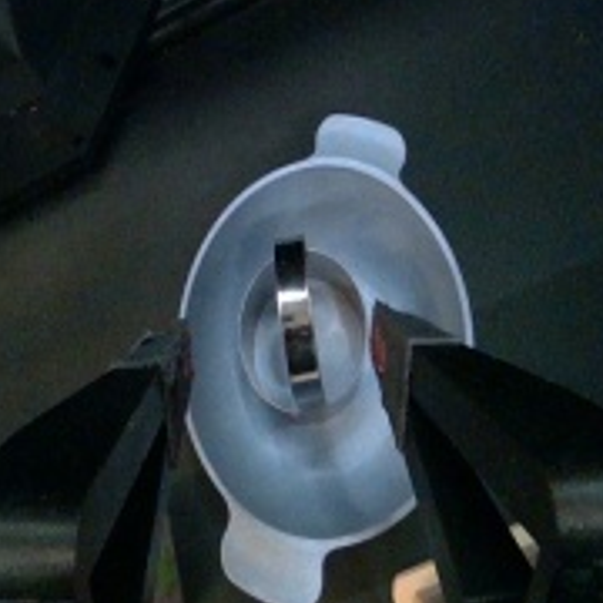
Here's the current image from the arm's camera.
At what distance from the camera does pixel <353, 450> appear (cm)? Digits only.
23.8

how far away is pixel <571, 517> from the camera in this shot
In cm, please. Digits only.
7.5

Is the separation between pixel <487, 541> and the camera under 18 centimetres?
Yes

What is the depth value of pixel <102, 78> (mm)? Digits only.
301

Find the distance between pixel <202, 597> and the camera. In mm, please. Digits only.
245

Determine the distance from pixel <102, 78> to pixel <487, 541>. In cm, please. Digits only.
28.1

